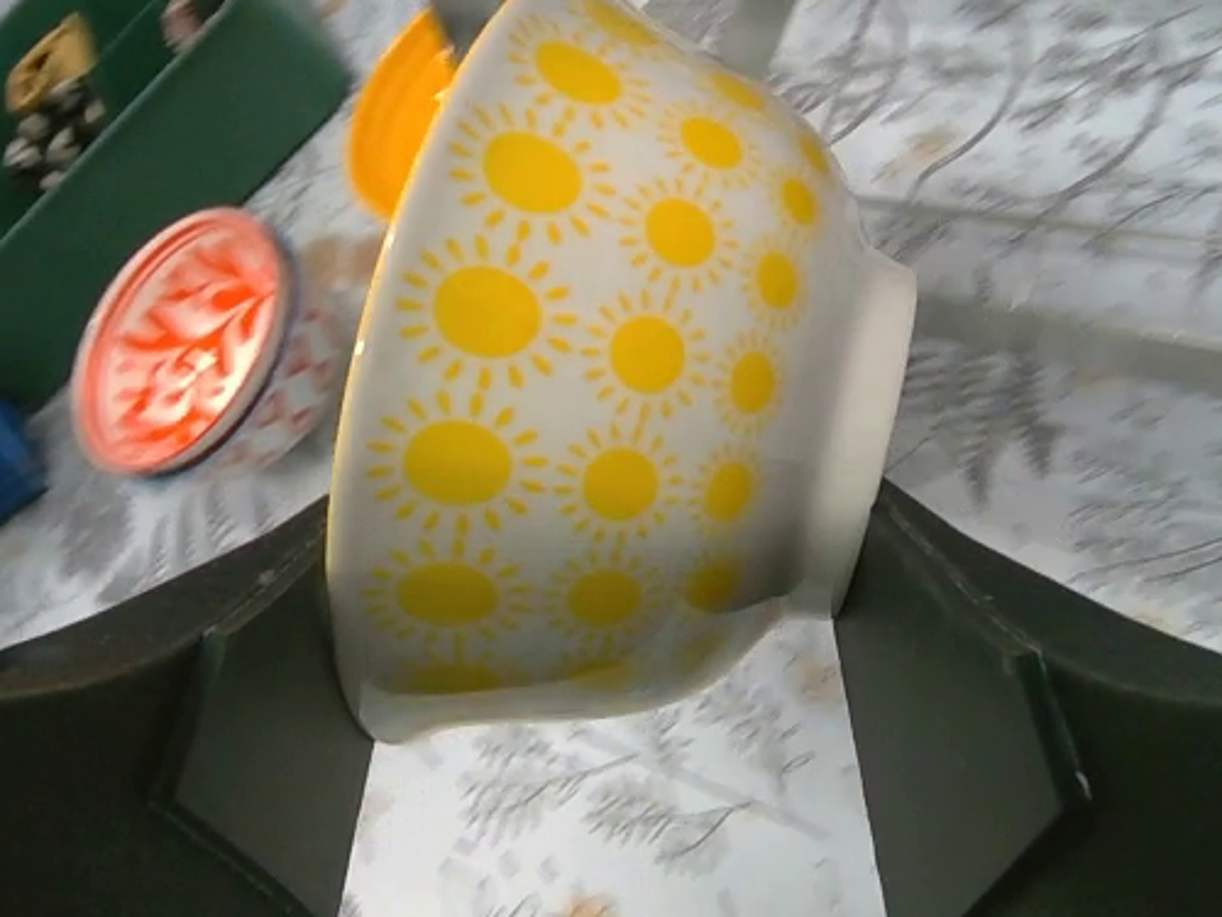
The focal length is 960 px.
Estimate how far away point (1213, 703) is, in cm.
5.2
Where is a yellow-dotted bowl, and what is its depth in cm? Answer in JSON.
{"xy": [634, 341], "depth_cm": 10.4}
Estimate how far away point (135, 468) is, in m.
0.370
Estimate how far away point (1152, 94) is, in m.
0.295
